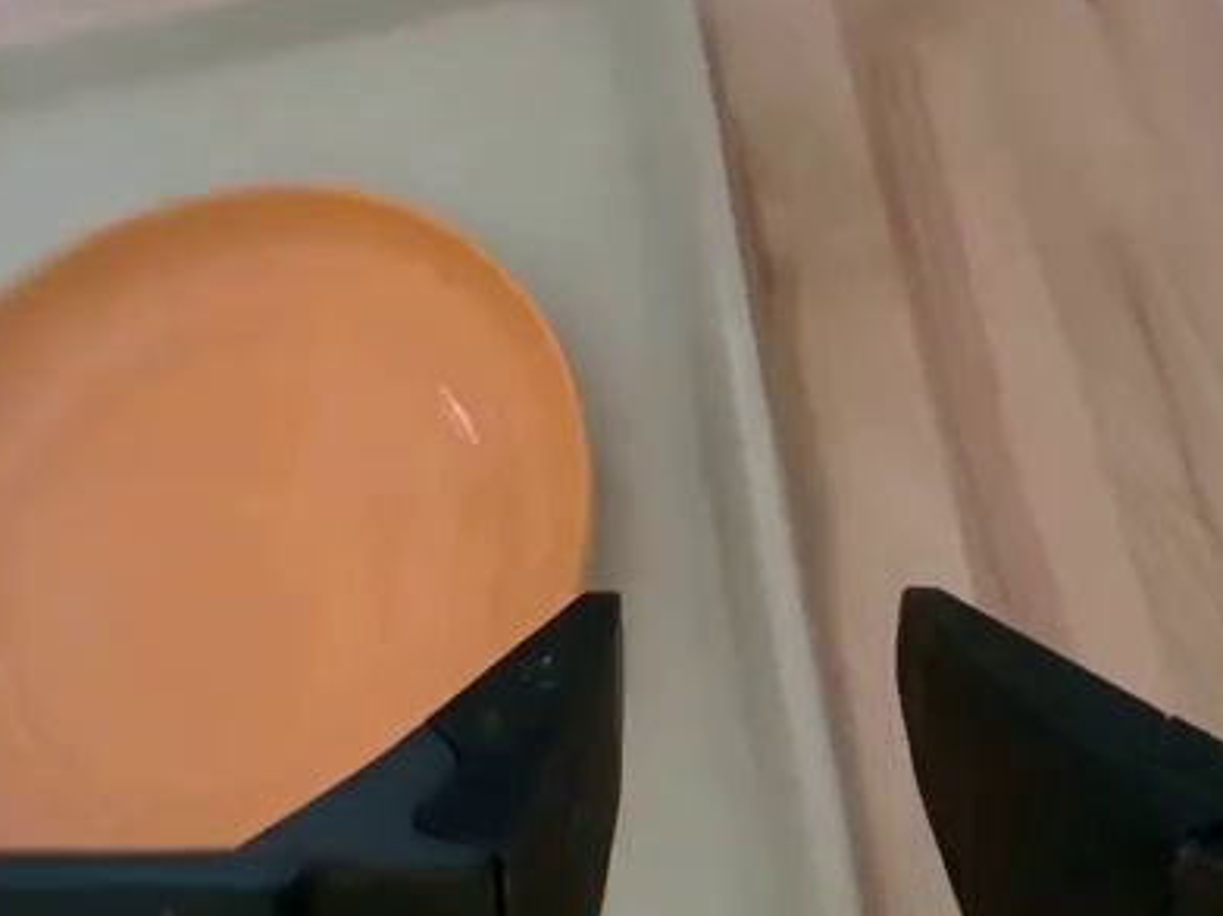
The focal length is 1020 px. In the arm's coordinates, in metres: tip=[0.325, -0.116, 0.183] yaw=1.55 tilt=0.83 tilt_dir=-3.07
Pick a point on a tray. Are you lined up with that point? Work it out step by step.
Tray: pixel (477, 82)
Where the gripper would land if lowered vertically: (777, 850)
Error right in the image: about -0.107 m
Error up in the image: about 0.296 m
Image right, in the arm's axes = (cos(yaw), sin(yaw)) = (cos(1.55), sin(1.55)) = (0.021, 1.000)
Image up, in the arm's axes = (-sin(yaw), cos(yaw)) = (-1.000, 0.021)
Move = error right * image right + error up * image up = -0.107 * (0.021, 1.000) + 0.296 * (-1.000, 0.021) = (-0.298, -0.101) m
New position = tip + move = (0.325, -0.116) + (-0.298, -0.101) = (0.027, -0.217) m
Distance to move = sqrt((-0.298)^2 + (-0.101)^2) = 0.315 m
Lined up (within 0.02 m)? 0.315 >= 0.02, so no
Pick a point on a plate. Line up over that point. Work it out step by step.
Plate: pixel (204, 529)
Where the gripper would land if lowered vertically: (777, 850)
Error right in the image: about -0.186 m
Error up in the image: about 0.104 m
Image right, in the arm's axes = (cos(yaw), sin(yaw)) = (cos(1.55), sin(1.55)) = (0.021, 1.000)
Image up, in the arm's axes = (-sin(yaw), cos(yaw)) = (-1.000, 0.021)
Move = error right * image right + error up * image up = -0.186 * (0.021, 1.000) + 0.104 * (-1.000, 0.021) = (-0.108, -0.184) m
New position = tip + move = (0.325, -0.116) + (-0.108, -0.184) = (0.217, -0.300) m
Distance to move = sqrt((-0.108)^2 + (-0.184)^2) = 0.213 m
Lined up to begin with (within 0.02 m)? 0.213 >= 0.02, so no
